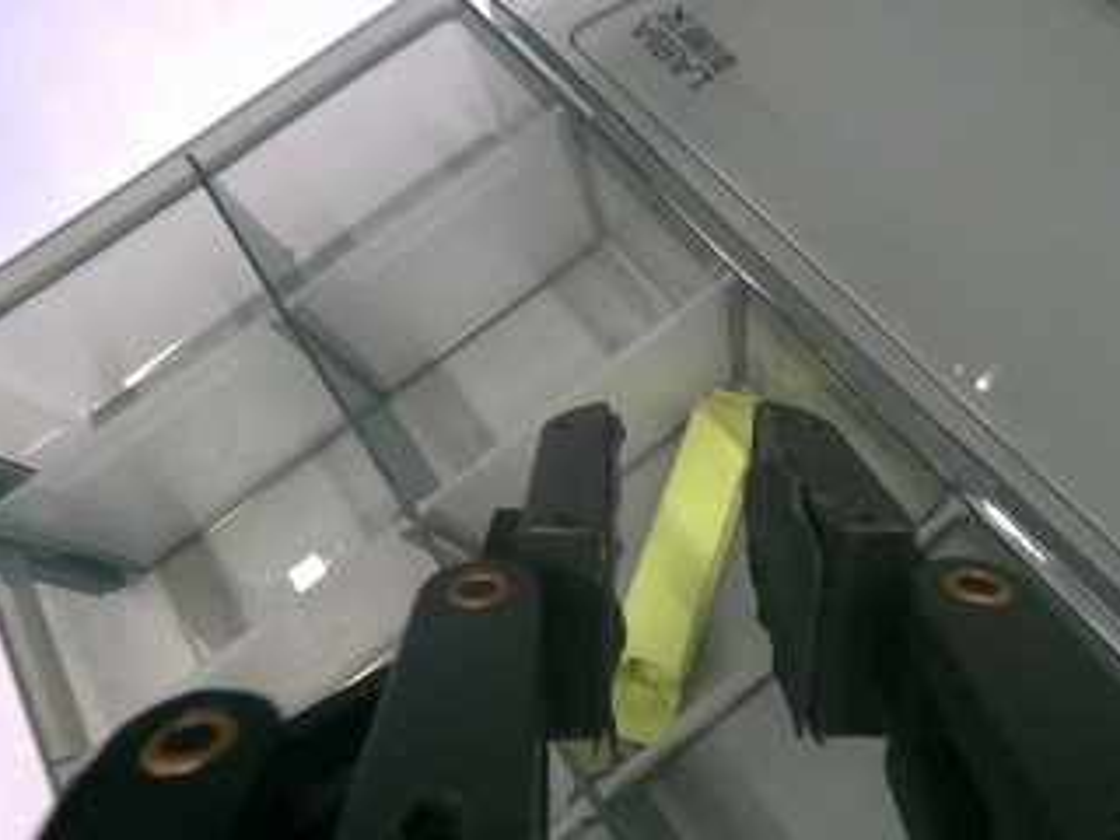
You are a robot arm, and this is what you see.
1. Can you tell whether the yellow-green strip is broader than 3.4 centimetres? (Y/N)
N
2. Along the viewing direction, how far away is the yellow-green strip? Roughly is fine. Say it as you would aloud.
Thirteen centimetres
3. How long do you think the yellow-green strip is? Roughly is fine. Say it as you would aloud.
Six centimetres
